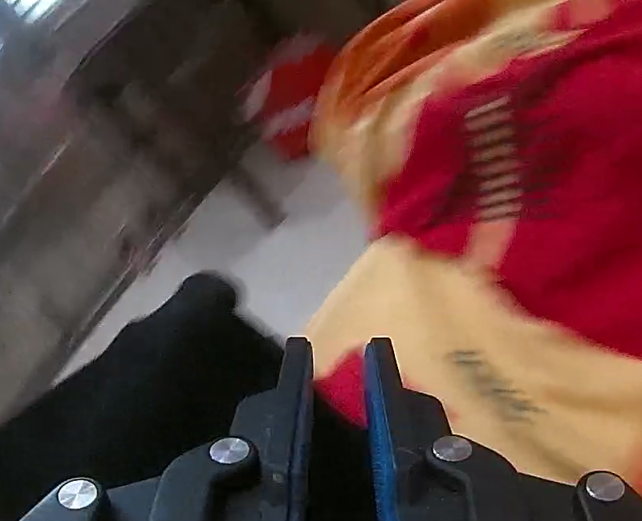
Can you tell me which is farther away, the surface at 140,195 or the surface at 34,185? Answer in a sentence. I think the surface at 140,195.
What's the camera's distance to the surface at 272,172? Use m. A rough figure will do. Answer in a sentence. It's roughly 1.9 m from the lens.
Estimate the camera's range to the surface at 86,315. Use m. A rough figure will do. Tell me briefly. Somewhere near 2.1 m.
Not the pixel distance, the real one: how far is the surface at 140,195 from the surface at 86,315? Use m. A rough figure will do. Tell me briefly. Roughly 0.6 m in a straight line.
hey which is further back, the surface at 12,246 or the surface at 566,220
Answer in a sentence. The farther one is the surface at 12,246.
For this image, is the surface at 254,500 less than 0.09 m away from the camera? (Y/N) Y
